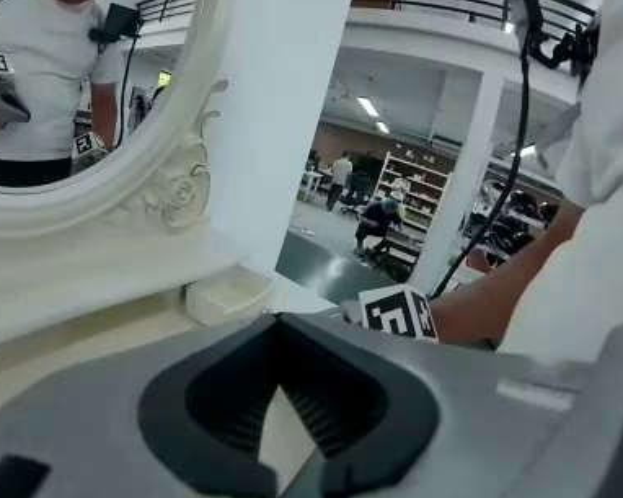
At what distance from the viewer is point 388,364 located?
0.243 feet

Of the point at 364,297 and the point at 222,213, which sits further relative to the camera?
the point at 222,213

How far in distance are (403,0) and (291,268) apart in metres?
3.60

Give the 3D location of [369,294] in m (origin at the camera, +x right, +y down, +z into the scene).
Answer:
(0.069, 0.055, 0.298)

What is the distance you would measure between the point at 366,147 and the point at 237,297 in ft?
16.83

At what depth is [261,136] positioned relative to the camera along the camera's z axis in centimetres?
59.3

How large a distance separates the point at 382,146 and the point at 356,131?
627 millimetres

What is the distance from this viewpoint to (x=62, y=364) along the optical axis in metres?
0.22

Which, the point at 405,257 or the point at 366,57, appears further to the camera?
the point at 405,257

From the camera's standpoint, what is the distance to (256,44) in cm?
40.5

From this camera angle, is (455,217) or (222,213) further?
(455,217)

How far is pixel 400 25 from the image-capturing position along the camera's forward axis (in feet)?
6.56

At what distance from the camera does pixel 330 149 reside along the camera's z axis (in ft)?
16.02

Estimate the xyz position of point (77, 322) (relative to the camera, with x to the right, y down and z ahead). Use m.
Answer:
(-0.351, 0.134, 0.281)

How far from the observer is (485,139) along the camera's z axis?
2.19 metres

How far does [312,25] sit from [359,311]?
0.80m

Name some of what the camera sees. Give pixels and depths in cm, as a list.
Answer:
- drawer (227, 296): 41.0 cm

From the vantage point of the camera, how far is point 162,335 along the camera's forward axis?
0.35 metres
